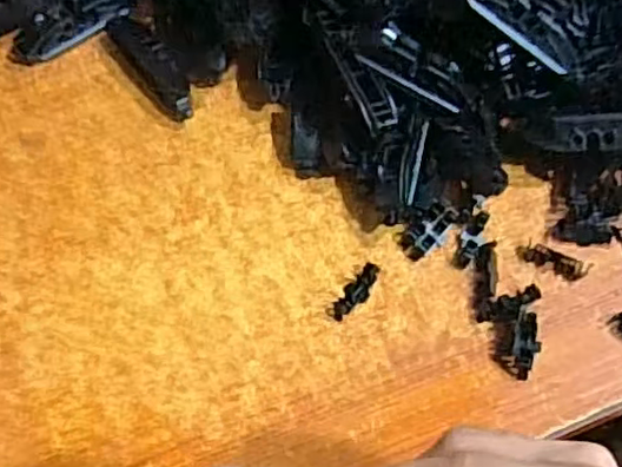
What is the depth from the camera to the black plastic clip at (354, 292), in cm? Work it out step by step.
Edge pixels: (377, 265), (333, 320)
Physical span across the line of sight ≈ 3.7 cm
Span in pixels = √((377 - 333)² + (320 - 265)²) = 70 px
Focal length ≈ 760 px
Depth = focal length · physical span / span in pixels = 760 · 3.7 / 70 = 40.2 cm
